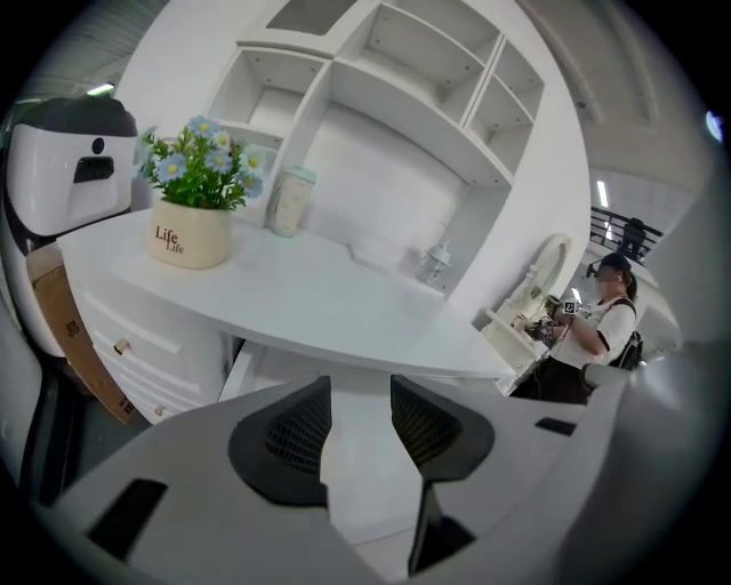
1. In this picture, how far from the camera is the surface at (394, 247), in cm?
75.3 cm.
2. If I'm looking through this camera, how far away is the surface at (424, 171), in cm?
60.8 cm.
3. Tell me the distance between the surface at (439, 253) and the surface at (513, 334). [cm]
76.6 cm.
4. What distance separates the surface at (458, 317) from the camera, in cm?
52.8 cm.
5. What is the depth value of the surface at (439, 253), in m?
0.606 m.
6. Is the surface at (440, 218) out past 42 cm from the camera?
Yes.
